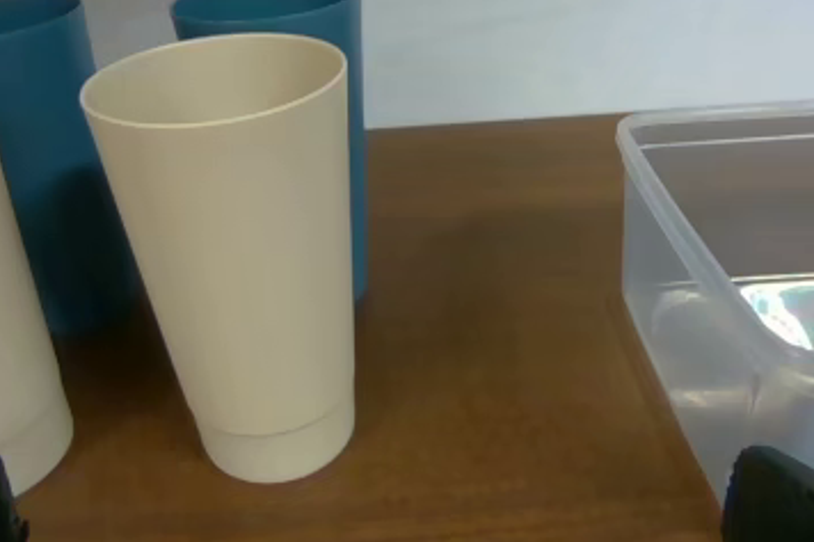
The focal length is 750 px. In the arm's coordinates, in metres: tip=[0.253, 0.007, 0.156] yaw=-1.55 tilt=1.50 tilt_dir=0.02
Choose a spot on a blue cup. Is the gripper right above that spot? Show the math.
Blue cup: at (74, 227)
Where the gripper would land: below the image
Offset right in the image: about -0.163 m
Offset up in the image: about 0.261 m
Image right, in the arm's axes = (cos(yaw), sin(yaw)) = (cos(-1.55), sin(-1.55)) = (0.021, -1.000)
Image up, in the arm's axes = (-sin(yaw), cos(yaw)) = (1.000, 0.021)
Move = offset right * image right + offset up * image up = -0.163 * (0.021, -1.000) + 0.261 * (1.000, 0.021) = (0.258, 0.168) m
Target = tip + move = (0.253, 0.007) + (0.258, 0.168) = (0.511, 0.175) m
Distance to move = sqrt(0.258^2 + 0.168^2) = 0.308 m
Lined up (within 0.02 m)? 0.308 >= 0.02, so no
